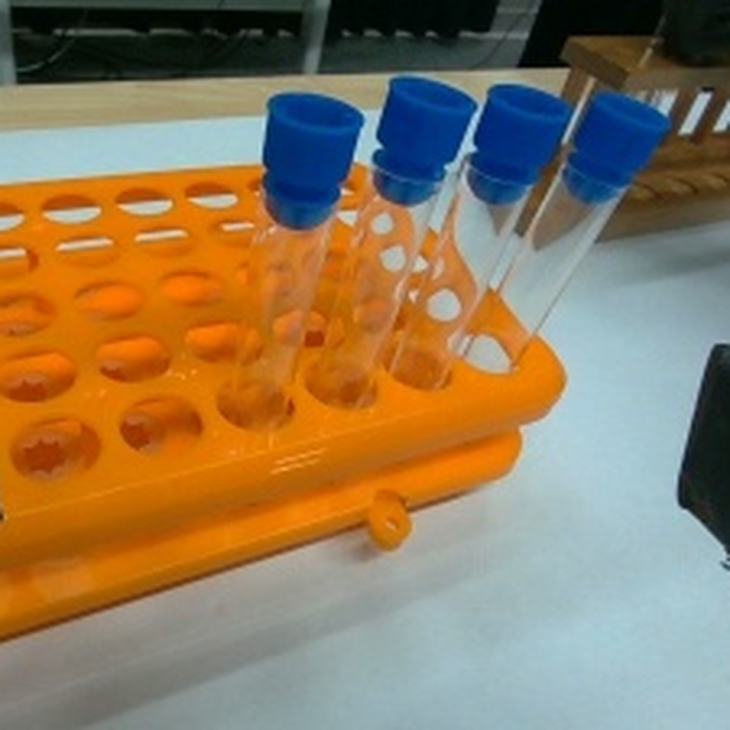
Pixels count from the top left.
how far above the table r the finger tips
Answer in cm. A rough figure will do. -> 9 centimetres
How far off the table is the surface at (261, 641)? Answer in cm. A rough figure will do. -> 0 centimetres
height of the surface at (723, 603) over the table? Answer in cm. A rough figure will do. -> 0 centimetres
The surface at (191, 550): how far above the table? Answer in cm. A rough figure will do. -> 2 centimetres
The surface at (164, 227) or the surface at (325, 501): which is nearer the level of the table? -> The surface at (325, 501)
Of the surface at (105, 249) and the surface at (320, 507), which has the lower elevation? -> The surface at (320, 507)
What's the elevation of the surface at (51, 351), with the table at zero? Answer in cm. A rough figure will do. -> 5 centimetres
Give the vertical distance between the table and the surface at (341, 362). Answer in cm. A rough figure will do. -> 6 centimetres
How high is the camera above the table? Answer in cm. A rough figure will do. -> 17 centimetres
